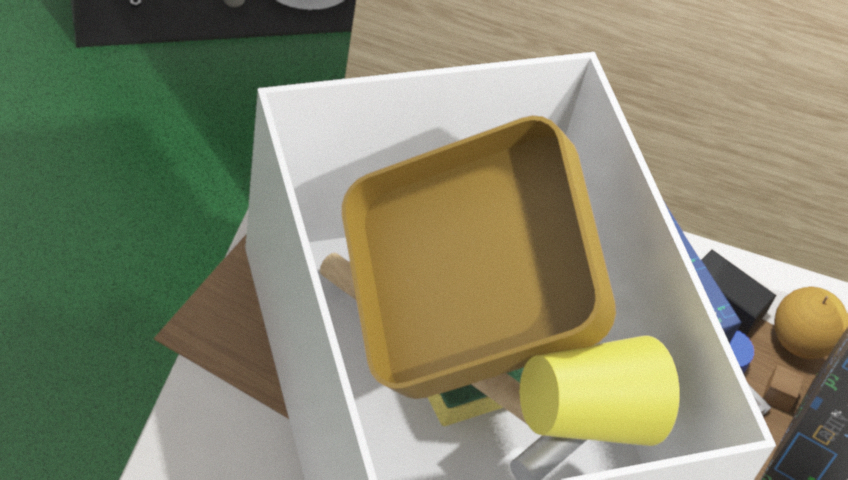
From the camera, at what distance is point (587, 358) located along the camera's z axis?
46.21 inches

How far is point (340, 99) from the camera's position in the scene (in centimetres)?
128.2

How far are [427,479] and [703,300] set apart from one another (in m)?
0.291

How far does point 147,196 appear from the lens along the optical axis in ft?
7.596

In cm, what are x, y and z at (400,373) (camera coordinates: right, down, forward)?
(-1.9, 11.0, 125.0)

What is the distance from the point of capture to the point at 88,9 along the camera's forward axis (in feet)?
8.281

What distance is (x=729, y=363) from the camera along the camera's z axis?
45.35 inches

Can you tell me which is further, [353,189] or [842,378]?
[353,189]

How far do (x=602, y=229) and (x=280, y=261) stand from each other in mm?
296

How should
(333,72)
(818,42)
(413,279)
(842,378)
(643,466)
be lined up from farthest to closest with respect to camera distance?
(333,72) → (818,42) → (413,279) → (842,378) → (643,466)

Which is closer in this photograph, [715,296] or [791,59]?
[715,296]

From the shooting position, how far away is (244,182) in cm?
235.8

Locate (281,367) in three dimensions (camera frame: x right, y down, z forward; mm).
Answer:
(-124, 111, 1322)

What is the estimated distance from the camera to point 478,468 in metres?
1.313

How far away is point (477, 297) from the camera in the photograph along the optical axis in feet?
4.077

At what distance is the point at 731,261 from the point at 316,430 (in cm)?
50.4

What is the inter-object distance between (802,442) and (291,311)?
43.7 centimetres
